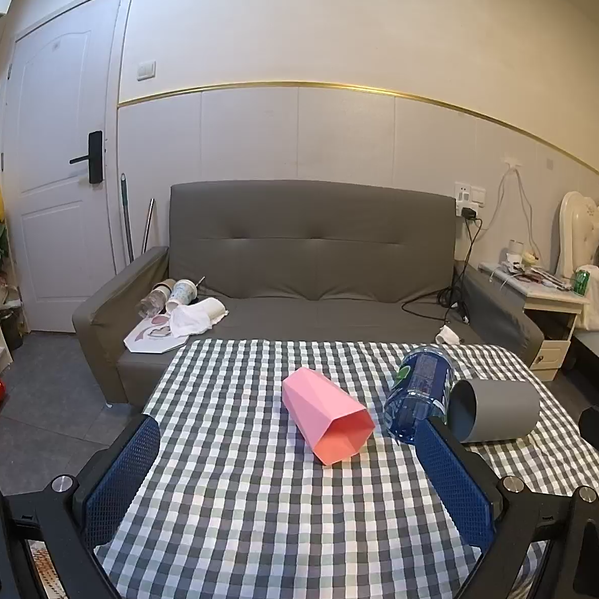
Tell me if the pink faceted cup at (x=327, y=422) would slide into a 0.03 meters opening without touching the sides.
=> nope
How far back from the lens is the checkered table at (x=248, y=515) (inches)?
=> roughly 8.9 inches
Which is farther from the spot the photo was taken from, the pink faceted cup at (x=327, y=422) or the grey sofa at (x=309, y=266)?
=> the grey sofa
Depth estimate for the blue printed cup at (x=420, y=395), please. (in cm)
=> roughly 27.4 centimeters
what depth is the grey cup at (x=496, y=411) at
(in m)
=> roughly 0.260 meters
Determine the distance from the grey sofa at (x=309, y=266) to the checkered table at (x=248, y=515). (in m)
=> roughly 1.017 meters
